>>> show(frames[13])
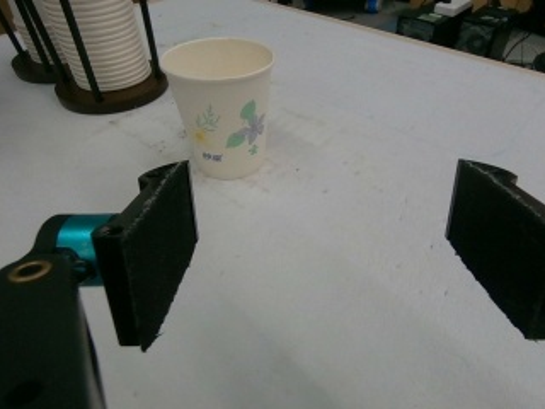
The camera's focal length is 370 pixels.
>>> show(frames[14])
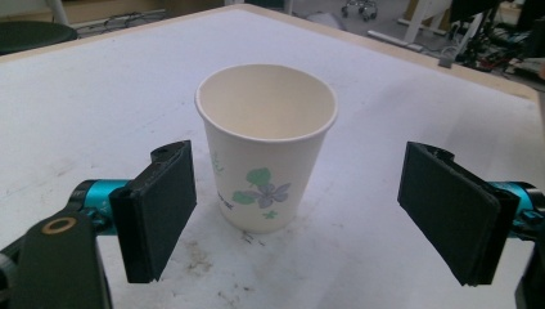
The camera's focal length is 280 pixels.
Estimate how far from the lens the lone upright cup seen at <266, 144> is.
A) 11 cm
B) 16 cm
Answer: A
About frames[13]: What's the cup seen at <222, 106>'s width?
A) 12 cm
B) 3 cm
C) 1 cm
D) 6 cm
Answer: D
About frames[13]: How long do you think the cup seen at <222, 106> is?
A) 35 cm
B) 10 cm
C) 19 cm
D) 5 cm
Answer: B
